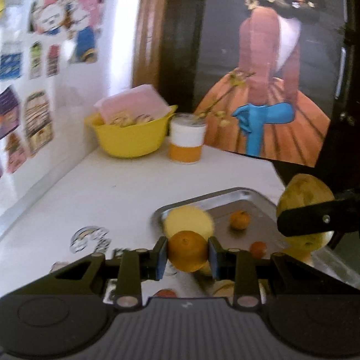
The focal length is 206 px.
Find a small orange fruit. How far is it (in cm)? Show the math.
Position in the image: (240, 220)
Edge pixels: (229, 220), (249, 220)
Size in the image = 249 - 229 = 20 px
Real size ~ 3.0 cm
Depth = focal length * real size / size in the image = 206 * 3.0 / 20 = 30.9 cm
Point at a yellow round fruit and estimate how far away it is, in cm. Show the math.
Position in the image: (188, 221)
Edge pixels: (163, 220), (213, 224)
Size in the image = sqrt((213 - 163)**2 + (224 - 220)**2) = 50 px
Real size ~ 6.1 cm
Depth = focal length * real size / size in the image = 206 * 6.1 / 50 = 25.1 cm
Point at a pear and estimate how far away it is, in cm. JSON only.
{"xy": [306, 198], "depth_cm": 12.4}
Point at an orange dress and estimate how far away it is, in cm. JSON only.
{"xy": [287, 138], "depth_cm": 76.3}
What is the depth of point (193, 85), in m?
0.69
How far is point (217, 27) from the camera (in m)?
0.56
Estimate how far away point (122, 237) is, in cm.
26.4
